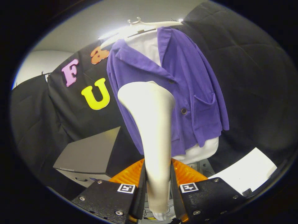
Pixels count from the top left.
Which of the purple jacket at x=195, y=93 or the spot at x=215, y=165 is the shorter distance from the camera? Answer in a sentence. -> Of the purple jacket at x=195, y=93 and the spot at x=215, y=165, the one in front from the camera's view is the purple jacket at x=195, y=93.
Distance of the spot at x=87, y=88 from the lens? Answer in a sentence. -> The depth of the spot at x=87, y=88 is 906 millimeters.
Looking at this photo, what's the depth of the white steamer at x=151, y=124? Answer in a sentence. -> The z-distance from the camera to the white steamer at x=151, y=124 is 116 millimeters.
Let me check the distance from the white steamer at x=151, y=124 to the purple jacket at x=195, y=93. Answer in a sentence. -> The direct distance between the white steamer at x=151, y=124 and the purple jacket at x=195, y=93 works out to 267 millimeters.
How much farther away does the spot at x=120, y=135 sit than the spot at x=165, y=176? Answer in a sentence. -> Along the optical axis, the spot at x=120, y=135 lies beyond the spot at x=165, y=176 by 367 millimeters.
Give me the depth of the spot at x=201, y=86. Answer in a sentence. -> Relative to the camera, the spot at x=201, y=86 sits at a depth of 306 millimeters.
